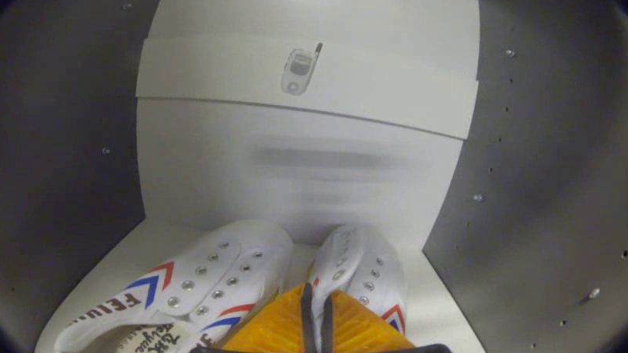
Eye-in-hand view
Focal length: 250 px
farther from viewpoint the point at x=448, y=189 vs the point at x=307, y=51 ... the point at x=448, y=189
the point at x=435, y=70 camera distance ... 21.4 cm
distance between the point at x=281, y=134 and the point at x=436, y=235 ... 21.2 cm
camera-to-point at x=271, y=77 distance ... 21.8 cm
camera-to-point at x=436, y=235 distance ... 26.1 cm
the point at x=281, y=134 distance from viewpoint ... 23.6 cm
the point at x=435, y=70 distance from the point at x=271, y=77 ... 16.1 cm
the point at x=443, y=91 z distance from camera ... 21.9 cm
